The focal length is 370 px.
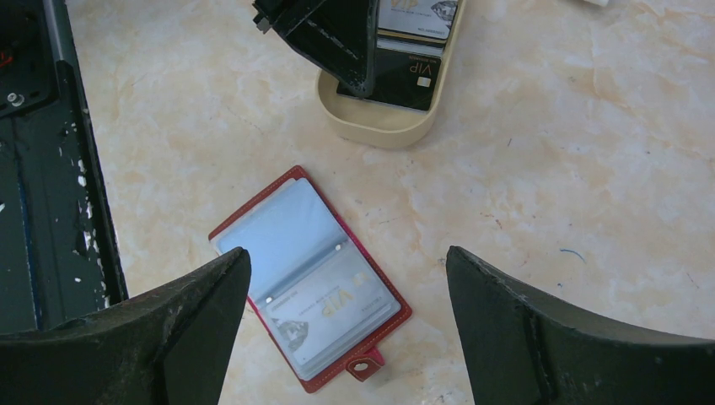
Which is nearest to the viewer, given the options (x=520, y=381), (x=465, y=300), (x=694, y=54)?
(x=520, y=381)

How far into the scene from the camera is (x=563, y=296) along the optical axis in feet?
0.916

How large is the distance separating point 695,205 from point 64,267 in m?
0.538

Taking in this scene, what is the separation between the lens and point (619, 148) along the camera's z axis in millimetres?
301

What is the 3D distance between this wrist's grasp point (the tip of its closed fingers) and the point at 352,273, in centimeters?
14.5

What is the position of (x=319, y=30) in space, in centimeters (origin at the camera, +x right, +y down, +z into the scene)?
(-2.5, -11.2, 23.4)

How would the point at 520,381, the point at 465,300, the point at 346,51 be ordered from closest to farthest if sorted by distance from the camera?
the point at 520,381, the point at 465,300, the point at 346,51

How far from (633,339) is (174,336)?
9.4 cm

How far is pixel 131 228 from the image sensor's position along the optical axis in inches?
13.11

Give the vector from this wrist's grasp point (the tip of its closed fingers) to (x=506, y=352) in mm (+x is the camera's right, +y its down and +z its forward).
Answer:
(42, 17, -56)

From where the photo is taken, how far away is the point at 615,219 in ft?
0.945

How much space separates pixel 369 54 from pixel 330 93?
0.301ft

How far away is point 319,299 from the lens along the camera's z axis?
0.287 metres

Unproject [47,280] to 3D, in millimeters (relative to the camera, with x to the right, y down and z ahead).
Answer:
(-281, 68, 326)

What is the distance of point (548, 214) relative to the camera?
0.967 feet

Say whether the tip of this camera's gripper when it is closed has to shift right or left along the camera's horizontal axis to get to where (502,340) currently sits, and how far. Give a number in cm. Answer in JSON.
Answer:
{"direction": "right", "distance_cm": 4.2}

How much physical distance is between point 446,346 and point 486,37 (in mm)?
277

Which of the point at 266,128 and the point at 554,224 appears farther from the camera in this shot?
the point at 266,128

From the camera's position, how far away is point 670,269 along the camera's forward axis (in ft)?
0.903

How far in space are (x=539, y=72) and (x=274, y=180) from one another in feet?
0.841

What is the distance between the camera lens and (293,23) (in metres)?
0.218

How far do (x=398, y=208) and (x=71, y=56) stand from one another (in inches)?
15.37

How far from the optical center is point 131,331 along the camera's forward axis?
70 mm

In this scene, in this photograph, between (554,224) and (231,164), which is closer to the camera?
(554,224)

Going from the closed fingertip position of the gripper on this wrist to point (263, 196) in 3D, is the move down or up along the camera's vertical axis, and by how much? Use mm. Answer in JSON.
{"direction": "up", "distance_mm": 28}

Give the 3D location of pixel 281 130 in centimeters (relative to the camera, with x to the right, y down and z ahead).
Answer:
(-7.1, -6.9, 33.9)
